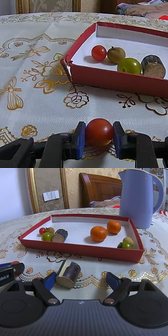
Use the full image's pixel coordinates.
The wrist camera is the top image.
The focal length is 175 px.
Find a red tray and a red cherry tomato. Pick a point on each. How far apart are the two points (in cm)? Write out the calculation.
Red tray: pixel (159, 86), depth ≈ 21.6 cm
Red cherry tomato: pixel (99, 132), depth ≈ 13.7 cm
Difference across the image ≈ 8.5 cm
Depth difference = 21.6 - 13.7 = 7.9 cm
Straight-line distance = √(difference across the image² + depth difference²) = √(8.5² + 7.9²) = 11.6 cm
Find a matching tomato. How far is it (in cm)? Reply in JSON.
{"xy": [99, 53], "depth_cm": 28.3}
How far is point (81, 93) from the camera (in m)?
0.23
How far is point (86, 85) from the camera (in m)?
0.24
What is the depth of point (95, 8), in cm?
117.5
